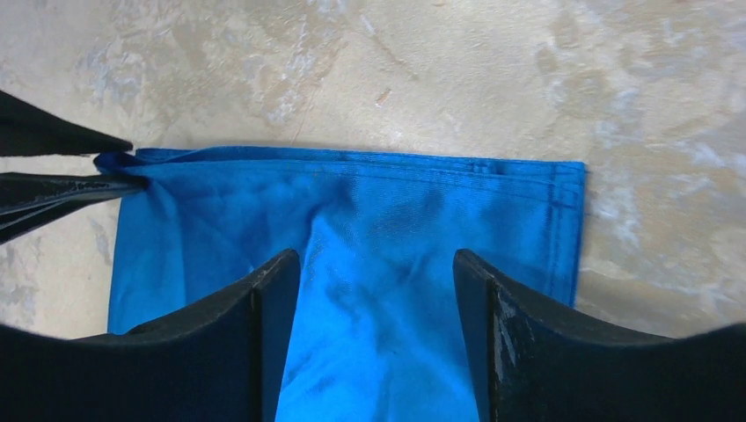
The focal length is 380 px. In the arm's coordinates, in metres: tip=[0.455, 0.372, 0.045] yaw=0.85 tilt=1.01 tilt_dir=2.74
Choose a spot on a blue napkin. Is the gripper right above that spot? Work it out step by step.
Blue napkin: at (376, 214)
Where the gripper would land: (399, 253)
Error right in the image ~ -0.010 m
Error up in the image ~ 0.017 m
Image right, in the arm's axes = (cos(yaw), sin(yaw)) = (cos(0.85), sin(0.85)) = (0.660, 0.751)
Image up, in the arm's axes = (-sin(yaw), cos(yaw)) = (-0.751, 0.660)
Move = error right * image right + error up * image up = -0.010 * (0.660, 0.751) + 0.017 * (-0.751, 0.660) = (-0.019, 0.004) m
Target = tip + move = (0.455, 0.372) + (-0.019, 0.004) = (0.436, 0.376) m
Distance to move = sqrt((-0.019)**2 + 0.004**2) = 0.019 m
Lined up (within 0.02 m)? 0.019 < 0.02, so yes
